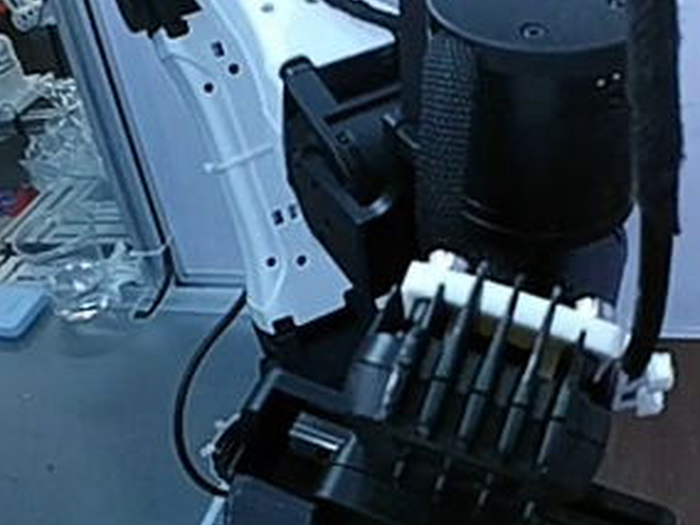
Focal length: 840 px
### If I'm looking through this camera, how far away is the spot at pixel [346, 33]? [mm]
Approximately 305 millimetres.

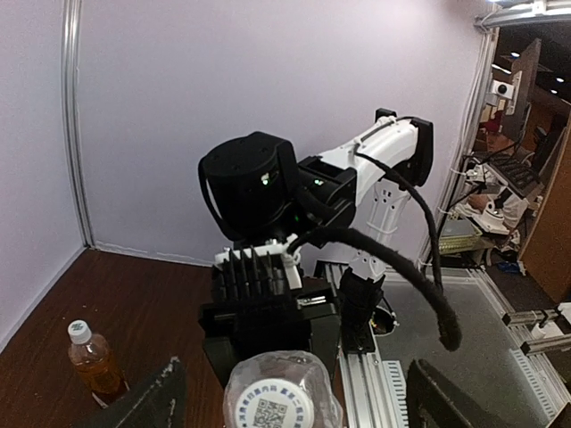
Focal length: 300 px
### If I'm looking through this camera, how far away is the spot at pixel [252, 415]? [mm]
Approximately 94 millimetres.

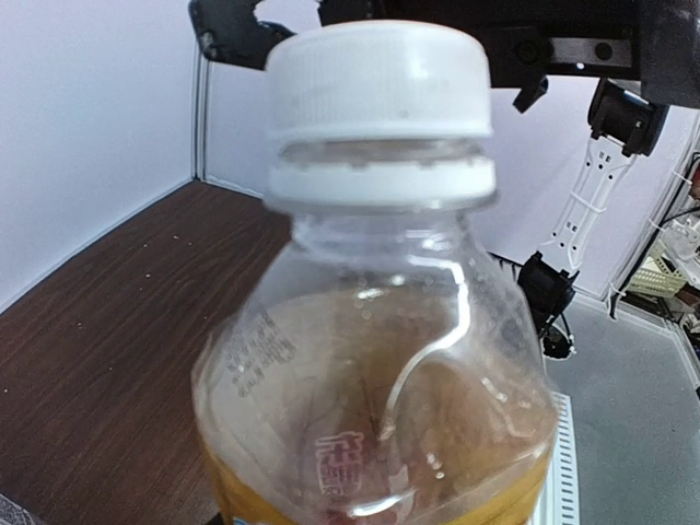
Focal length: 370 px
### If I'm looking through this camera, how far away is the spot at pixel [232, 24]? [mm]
Approximately 62 millimetres.

